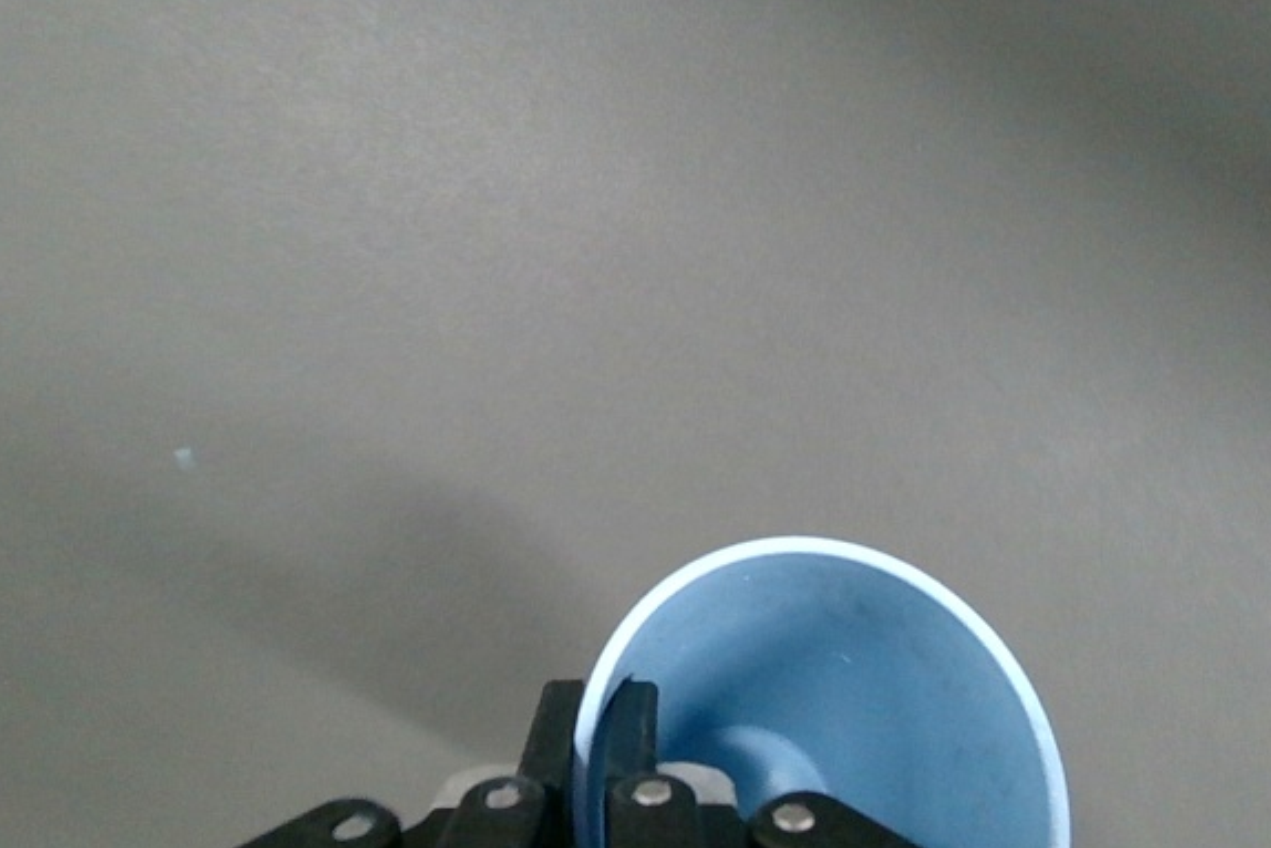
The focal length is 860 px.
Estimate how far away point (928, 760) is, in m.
0.173
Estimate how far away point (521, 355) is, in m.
0.325
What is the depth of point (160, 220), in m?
0.325
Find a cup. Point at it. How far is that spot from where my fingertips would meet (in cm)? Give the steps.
Where the fingertips would meet: at (601, 770), depth ≈ 16.4 cm
Cup: at (846, 747), depth ≈ 20.1 cm
Ahead = object depth - fingertip depth = 20.1 - 16.4 = 3.7 cm
Right of the fingertips ≈ 5.5 cm
Down from the fingertips ≈ 0.9 cm
Straight-line distance = sqrt(ahead^2 + right^2 + down^2) = sqrt(3.7^2 + 5.5^2 + 0.9^2) = 6.7 cm
